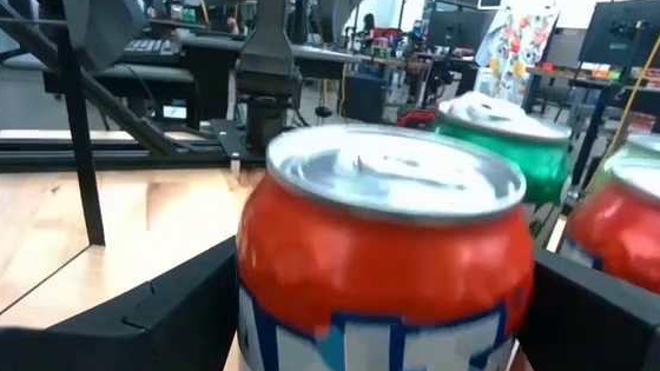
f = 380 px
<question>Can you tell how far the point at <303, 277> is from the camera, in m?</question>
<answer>0.066 meters</answer>
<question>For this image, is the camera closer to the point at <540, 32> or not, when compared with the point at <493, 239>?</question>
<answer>no</answer>
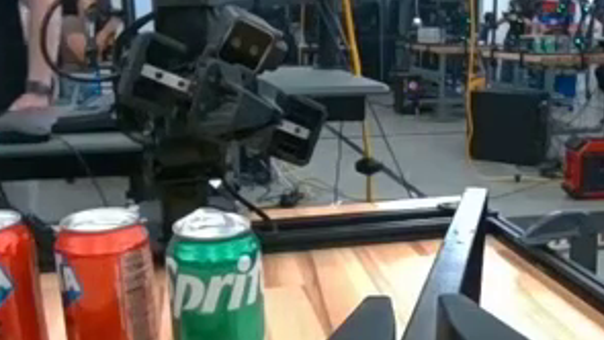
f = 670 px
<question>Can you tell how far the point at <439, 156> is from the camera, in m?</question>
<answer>4.482 meters</answer>
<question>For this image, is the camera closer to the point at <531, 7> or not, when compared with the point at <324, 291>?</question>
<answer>no</answer>
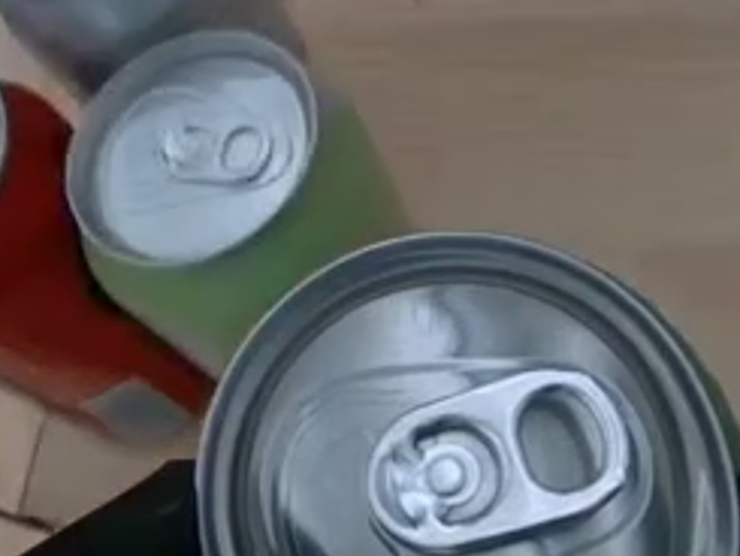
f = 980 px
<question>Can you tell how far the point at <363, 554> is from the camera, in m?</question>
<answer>0.096 meters</answer>
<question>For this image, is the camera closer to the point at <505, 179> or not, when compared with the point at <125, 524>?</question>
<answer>no</answer>
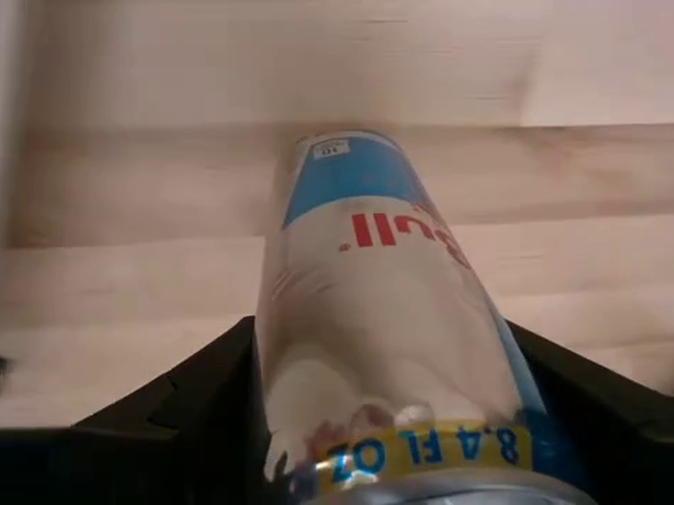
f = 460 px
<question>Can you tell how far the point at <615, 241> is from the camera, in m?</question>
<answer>0.224 meters</answer>
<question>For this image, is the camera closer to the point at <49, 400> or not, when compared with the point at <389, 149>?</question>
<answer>no</answer>
